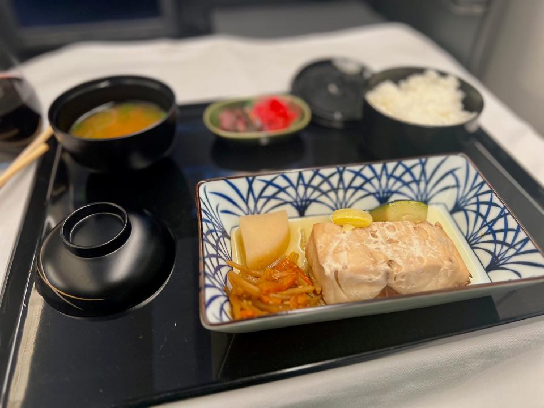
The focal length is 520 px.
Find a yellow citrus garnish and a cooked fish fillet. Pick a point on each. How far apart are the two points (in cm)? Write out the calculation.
Yellow citrus garnish: pixel (352, 217), depth ≈ 36.6 cm
Cooked fish fillet: pixel (382, 259), depth ≈ 33.8 cm
Gap in the image plane ≈ 3.1 cm
Depth gap = 36.6 - 33.8 = 2.8 cm
Total distance = √(gap in the image plane² + depth gap²) = √(3.1² + 2.8²) = 4.2 cm
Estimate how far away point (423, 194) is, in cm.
42.1
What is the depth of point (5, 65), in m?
0.465
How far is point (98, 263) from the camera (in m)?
0.337
